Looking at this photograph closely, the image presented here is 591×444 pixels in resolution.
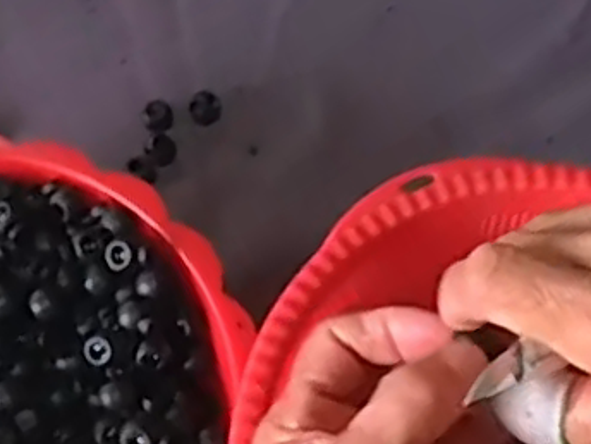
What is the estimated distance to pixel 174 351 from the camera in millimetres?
388

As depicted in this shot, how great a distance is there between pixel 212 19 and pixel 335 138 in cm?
9.4

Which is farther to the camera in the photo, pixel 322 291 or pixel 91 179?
pixel 91 179

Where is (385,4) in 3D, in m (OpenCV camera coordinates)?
(0.047, -0.114, 0.525)

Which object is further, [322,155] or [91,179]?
[322,155]

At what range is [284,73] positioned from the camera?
1.675 feet

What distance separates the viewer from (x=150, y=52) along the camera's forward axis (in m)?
0.51

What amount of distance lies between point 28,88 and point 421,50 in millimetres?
206

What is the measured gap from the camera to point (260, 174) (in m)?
0.49

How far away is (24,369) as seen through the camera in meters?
0.38

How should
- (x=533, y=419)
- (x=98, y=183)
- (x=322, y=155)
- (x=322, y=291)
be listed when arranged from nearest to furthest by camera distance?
(x=533, y=419)
(x=322, y=291)
(x=98, y=183)
(x=322, y=155)

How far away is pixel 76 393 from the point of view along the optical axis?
379 mm

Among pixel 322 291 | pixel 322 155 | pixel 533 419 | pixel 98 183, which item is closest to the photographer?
pixel 533 419

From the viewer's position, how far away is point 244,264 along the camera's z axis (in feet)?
1.56

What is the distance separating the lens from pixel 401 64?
20.17 inches

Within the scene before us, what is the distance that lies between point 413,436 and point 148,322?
6.36 inches

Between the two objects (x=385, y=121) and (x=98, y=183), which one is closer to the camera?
(x=98, y=183)

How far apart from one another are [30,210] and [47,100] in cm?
11.2

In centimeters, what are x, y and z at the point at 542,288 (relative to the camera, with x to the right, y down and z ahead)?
(6.0, 1.6, 23.6)

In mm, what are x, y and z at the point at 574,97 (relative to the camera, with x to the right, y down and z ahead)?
(141, -62, 501)

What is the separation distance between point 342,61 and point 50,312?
0.702 ft

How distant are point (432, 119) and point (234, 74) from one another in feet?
0.34

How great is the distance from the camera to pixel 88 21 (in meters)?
0.52
